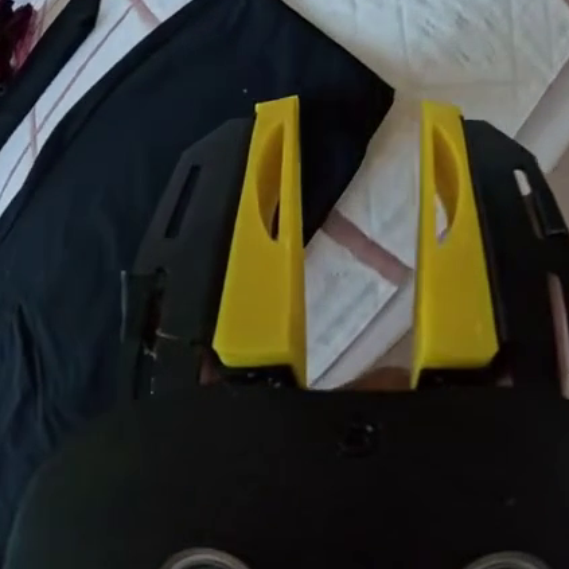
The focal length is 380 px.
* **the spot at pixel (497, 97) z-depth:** 0.149 meters.
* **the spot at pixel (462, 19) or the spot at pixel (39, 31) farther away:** The spot at pixel (39, 31).
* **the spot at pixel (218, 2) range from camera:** 0.196 meters.
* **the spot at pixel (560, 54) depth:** 0.137 meters.
